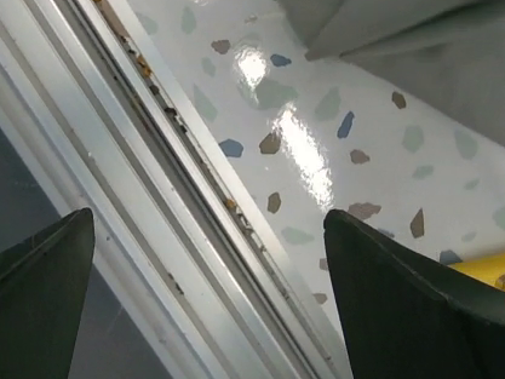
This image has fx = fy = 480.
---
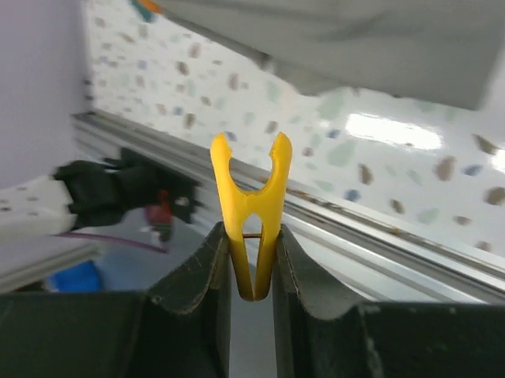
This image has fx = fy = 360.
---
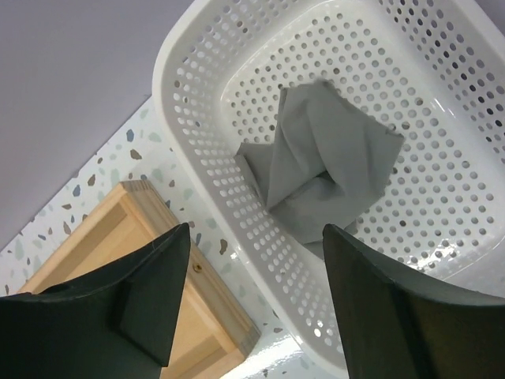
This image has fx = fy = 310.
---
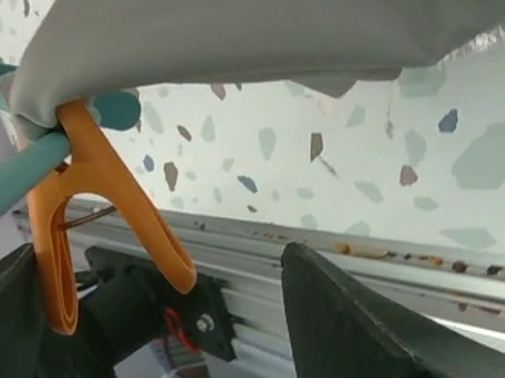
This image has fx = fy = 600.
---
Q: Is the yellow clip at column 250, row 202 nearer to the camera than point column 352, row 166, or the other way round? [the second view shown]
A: The yellow clip at column 250, row 202
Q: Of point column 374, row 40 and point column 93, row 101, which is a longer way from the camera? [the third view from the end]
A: Point column 93, row 101
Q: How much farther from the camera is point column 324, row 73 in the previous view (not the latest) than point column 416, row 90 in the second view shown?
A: 45 mm
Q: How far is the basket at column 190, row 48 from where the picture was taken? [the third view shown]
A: 287 mm
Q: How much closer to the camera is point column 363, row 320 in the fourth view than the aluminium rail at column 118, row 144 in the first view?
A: 206 mm
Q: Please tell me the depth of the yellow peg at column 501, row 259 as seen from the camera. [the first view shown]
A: 278 mm
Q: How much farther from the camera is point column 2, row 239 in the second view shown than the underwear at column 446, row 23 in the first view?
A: 165 mm
